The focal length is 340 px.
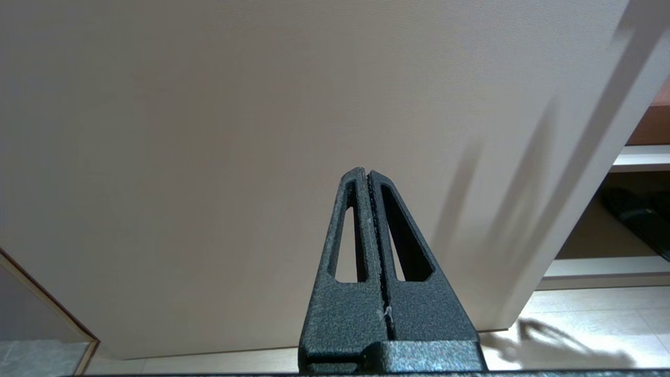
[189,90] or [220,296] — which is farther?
[220,296]

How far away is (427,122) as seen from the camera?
0.44 metres

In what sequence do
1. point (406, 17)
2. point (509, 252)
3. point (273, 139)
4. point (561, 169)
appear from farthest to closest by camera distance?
point (509, 252) > point (561, 169) > point (273, 139) > point (406, 17)

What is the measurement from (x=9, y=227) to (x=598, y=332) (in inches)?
48.10

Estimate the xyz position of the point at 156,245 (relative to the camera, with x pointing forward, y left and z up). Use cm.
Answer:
(56.2, 29.7, -8.7)

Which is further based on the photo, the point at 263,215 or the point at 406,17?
the point at 263,215

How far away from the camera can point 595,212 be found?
1011mm

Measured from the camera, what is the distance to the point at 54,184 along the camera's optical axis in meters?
0.47

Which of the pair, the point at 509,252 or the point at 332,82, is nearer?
the point at 332,82

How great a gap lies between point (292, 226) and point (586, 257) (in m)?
0.84

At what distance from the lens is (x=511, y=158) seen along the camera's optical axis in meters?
0.48

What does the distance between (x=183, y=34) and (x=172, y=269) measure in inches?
16.31

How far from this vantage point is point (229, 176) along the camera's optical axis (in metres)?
0.48

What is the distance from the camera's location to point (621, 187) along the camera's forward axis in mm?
1064

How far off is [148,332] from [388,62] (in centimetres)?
74.7

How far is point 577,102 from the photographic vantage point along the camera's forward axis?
0.43 meters

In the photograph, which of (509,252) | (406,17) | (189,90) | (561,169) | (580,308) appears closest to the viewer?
(406,17)

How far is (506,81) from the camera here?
0.41 m

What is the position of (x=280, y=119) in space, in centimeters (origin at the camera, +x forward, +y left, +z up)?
(42.4, 6.8, 9.2)

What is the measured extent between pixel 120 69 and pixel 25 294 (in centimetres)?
56.7

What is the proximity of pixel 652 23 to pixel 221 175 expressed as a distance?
21.44 inches

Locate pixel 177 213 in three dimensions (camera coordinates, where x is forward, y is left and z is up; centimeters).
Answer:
(51.8, 24.2, -3.1)

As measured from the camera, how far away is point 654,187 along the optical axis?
1.07 metres
